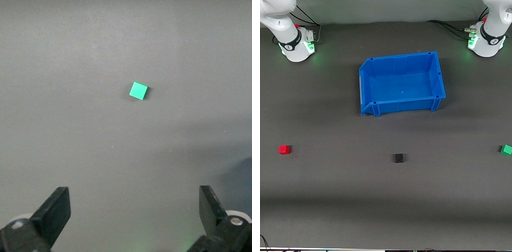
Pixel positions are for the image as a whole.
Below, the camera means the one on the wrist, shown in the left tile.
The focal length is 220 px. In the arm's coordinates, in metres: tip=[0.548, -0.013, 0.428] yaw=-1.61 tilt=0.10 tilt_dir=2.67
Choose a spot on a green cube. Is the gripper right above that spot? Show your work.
Green cube: pixel (139, 90)
Spot straight below the gripper: (151, 112)
Gap right in the picture ≈ -0.028 m
Gap up in the picture ≈ 0.059 m
Picture right, in the arm's axes = (cos(yaw), sin(yaw)) = (cos(-1.61), sin(-1.61)) = (-0.039, -0.999)
Picture up, in the arm's axes = (-sin(yaw), cos(yaw)) = (0.999, -0.039)
Move = gap right × picture right + gap up × picture up = -0.028 × (-0.039, -0.999) + 0.059 × (0.999, -0.039) = (0.060, 0.026) m
Target = tip + move = (0.548, -0.013) + (0.060, 0.026) = (0.608, 0.013) m
Distance to move = √(0.060² + 0.026²) = 0.065 m
Lined up (within 0.02 m)? 0.065 ≥ 0.02, so no
